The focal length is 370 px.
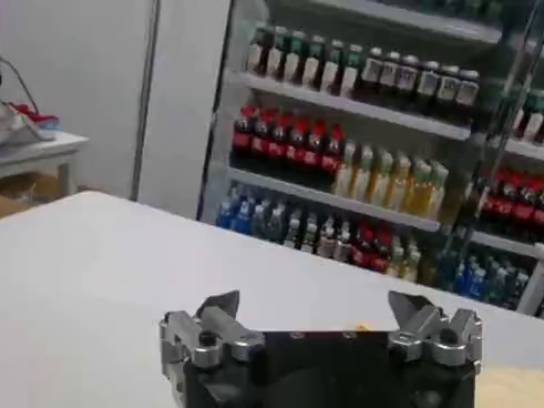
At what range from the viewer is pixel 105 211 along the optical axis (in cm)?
69.5

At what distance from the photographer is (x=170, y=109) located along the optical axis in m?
2.099

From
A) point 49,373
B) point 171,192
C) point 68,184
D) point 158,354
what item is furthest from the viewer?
point 171,192

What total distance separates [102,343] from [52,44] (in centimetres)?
229.0

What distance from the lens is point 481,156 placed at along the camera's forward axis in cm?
119.2

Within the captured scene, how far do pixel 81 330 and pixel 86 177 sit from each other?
213.4 centimetres

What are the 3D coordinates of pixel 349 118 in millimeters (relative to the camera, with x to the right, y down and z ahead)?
(355, -390, 1648)

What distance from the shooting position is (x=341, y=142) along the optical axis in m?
1.437

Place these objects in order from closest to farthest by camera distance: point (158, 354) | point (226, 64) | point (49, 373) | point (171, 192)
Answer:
1. point (49, 373)
2. point (158, 354)
3. point (226, 64)
4. point (171, 192)

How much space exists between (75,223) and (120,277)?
18.3 centimetres

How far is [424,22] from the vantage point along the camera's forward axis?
1255 mm

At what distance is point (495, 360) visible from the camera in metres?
0.492

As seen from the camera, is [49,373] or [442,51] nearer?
[49,373]

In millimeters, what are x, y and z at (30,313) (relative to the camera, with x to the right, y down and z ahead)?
(-260, 118, 408)

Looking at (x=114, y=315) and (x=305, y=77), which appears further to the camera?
(x=305, y=77)

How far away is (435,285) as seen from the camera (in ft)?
4.386

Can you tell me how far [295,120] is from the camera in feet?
5.007

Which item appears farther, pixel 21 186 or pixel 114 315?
pixel 21 186

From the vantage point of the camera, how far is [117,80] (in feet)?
6.941

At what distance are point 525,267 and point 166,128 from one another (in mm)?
1923

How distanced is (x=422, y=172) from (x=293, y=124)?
0.534 metres

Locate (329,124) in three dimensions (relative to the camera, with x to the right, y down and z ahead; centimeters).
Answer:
(26.0, -35.3, 162.6)

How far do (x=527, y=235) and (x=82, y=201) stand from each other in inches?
59.22
